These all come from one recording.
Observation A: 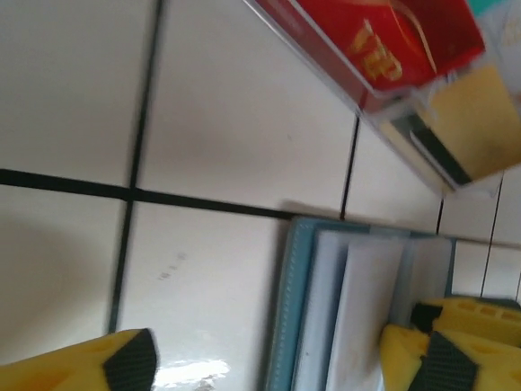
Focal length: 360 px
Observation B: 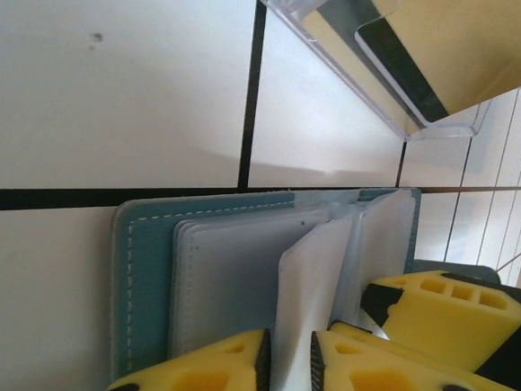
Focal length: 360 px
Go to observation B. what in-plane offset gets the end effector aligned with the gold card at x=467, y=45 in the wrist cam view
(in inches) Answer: 2.3 inches right; 2.8 inches up
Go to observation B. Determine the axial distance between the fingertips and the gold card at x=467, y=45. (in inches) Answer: ~2.3 inches
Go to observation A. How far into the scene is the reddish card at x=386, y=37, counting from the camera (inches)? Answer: ~5.3 inches
